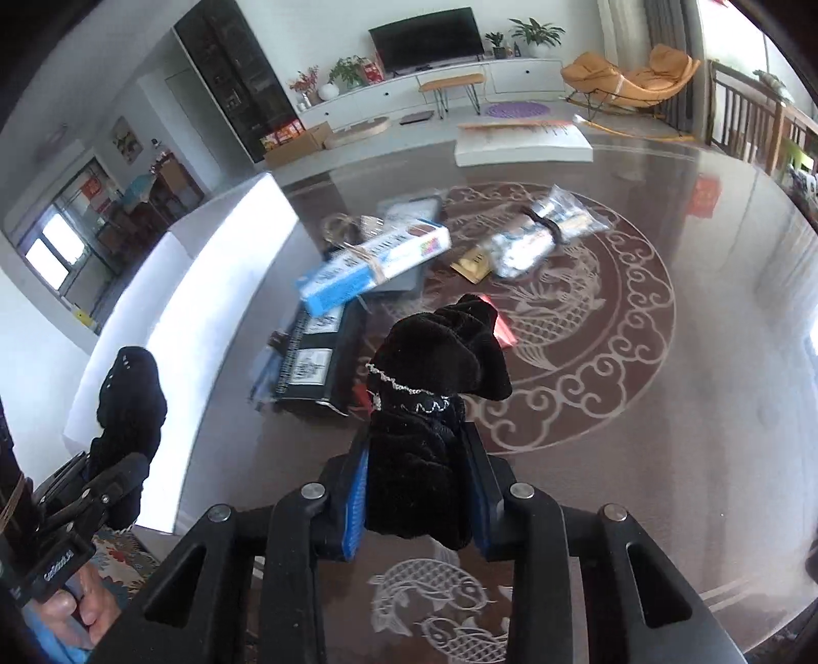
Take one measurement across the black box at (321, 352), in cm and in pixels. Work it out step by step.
Real span ≈ 6.2 cm
Edge pixels: (287, 346), (358, 359)
Span in pixels = sqrt((358 - 287)^2 + (359 - 346)^2) = 72 px
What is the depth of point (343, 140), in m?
2.194
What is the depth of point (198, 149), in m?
2.905
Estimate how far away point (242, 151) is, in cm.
342.4
